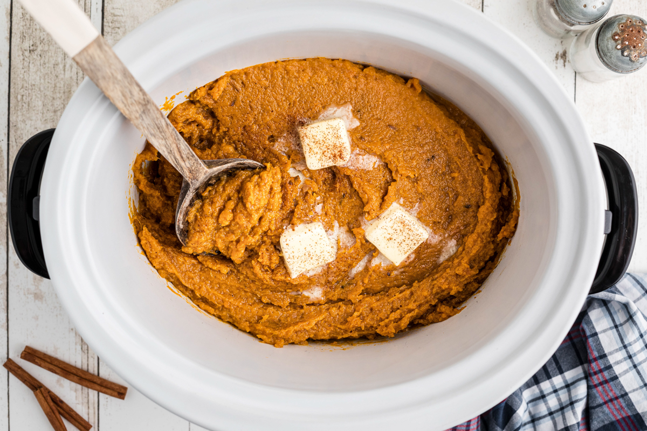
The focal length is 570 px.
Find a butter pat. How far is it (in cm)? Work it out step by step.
Position in the image: (396, 233)
Opposite edges: (364, 230), (428, 236)
Apparent span = √((428 - 364)² + (236 - 230)²) = 64 px
Real span ≈ 4.2 cm
Depth = focal length × real span / apparent span = 570 × 4.2 / 64 = 37.4 cm
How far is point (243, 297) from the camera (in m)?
0.39
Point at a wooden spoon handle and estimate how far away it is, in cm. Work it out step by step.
Position in the image: (138, 106)
Opposite edges: (86, 47), (200, 178)
Apparent span = √((200 - 86)² + (178 - 47)²) = 174 px
Real span ≈ 9.2 cm
Depth = focal length × real span / apparent span = 570 × 9.2 / 174 = 30.1 cm
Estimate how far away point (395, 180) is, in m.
0.38
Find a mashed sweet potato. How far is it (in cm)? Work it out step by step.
Position in the image: (335, 197)
Opposite edges: (141, 197), (516, 210)
Apparent span = √((516 - 141)² + (210 - 197)²) = 375 px
Real span ≈ 24.9 cm
Depth = focal length × real span / apparent span = 570 × 24.9 / 375 = 37.8 cm
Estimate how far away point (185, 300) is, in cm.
37.4
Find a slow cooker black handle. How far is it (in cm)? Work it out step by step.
Position in the image: (28, 202)
Opposite edges: (28, 268), (32, 136)
Apparent span = √((32 - 28)² + (268 - 136)²) = 132 px
Real span ≈ 8.0 cm
Depth = focal length × real span / apparent span = 570 × 8.0 / 132 = 34.5 cm
